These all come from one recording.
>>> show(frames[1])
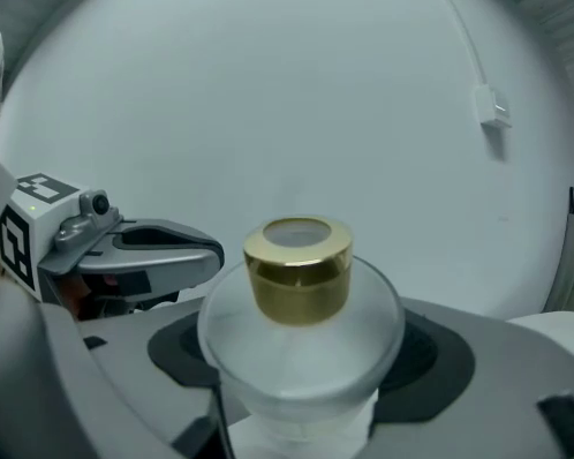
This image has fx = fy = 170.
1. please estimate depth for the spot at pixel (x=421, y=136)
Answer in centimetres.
22.5cm
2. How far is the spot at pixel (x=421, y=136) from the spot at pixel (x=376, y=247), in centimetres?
21.2cm
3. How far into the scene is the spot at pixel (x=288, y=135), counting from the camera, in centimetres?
23.9cm
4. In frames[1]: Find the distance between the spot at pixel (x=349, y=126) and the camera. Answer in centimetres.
23.0cm
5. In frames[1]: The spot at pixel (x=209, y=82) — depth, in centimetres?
21.9cm
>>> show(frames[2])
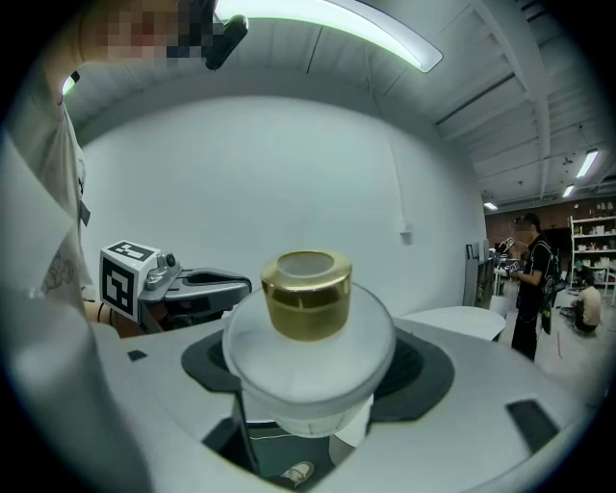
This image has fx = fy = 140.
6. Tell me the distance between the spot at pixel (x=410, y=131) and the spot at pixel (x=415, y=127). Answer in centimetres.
12.8cm
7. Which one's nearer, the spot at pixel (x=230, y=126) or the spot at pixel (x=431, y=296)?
the spot at pixel (x=230, y=126)
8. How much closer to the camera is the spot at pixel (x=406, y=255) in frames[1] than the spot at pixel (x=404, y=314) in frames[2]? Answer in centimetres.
51.2cm
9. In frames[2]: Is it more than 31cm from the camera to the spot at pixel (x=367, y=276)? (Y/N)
Y
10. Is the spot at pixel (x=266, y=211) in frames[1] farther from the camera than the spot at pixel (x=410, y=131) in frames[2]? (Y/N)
N
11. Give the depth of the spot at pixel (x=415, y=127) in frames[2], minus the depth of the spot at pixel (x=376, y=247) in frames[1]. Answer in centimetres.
60.0cm
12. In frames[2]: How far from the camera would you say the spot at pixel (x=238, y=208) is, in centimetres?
58.9cm
